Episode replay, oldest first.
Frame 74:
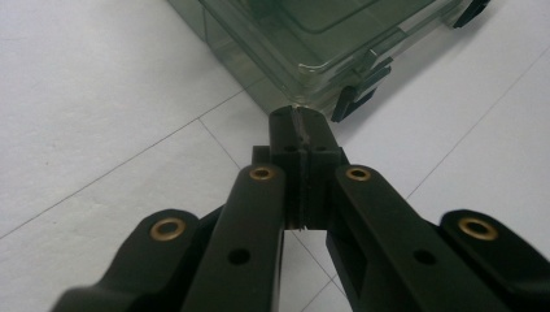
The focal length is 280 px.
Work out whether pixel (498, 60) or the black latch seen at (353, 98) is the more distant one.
pixel (498, 60)
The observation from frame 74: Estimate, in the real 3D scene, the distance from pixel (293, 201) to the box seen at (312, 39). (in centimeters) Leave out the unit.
5.8
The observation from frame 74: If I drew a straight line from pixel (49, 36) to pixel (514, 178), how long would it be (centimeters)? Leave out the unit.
25.0
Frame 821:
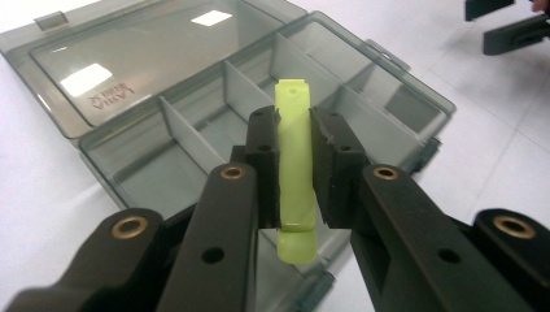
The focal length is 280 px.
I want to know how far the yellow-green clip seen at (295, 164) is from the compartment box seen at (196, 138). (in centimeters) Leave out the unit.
7.0
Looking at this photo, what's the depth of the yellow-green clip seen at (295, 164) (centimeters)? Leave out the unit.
10.8
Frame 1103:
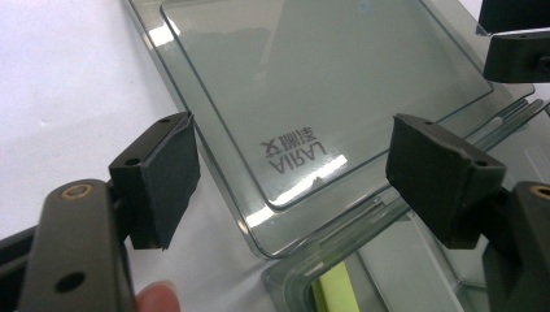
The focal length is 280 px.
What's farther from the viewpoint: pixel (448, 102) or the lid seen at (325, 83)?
pixel (448, 102)
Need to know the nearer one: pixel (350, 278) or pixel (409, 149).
pixel (409, 149)
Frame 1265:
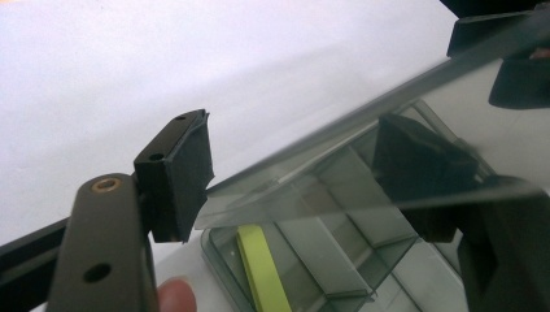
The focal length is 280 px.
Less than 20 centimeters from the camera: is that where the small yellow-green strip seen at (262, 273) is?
yep
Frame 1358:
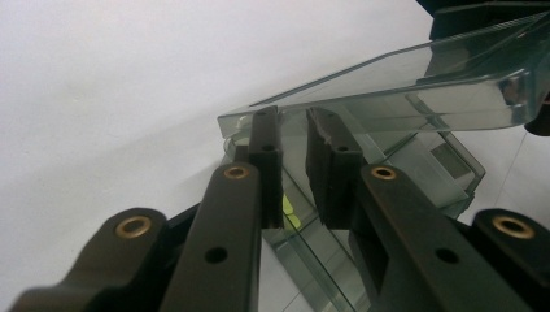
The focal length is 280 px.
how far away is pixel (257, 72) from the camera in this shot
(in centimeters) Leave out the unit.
25.6
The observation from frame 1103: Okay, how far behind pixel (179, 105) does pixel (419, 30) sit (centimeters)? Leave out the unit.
7.6
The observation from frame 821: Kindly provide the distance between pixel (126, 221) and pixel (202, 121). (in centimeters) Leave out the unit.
14.8
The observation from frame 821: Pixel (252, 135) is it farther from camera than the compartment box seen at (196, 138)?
nope
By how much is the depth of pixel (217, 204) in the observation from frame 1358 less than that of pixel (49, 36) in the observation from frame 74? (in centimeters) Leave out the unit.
7.1
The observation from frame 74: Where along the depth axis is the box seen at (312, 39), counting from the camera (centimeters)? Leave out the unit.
10.1
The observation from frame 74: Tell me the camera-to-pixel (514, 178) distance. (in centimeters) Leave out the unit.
15.0
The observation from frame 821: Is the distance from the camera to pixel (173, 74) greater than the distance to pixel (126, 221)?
yep
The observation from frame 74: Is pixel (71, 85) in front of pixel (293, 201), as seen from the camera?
nope
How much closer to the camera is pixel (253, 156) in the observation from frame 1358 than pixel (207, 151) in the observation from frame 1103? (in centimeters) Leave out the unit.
3.2
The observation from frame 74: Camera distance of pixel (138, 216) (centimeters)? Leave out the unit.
11.4
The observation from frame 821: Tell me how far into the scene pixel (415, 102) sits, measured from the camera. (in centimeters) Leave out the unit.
20.7
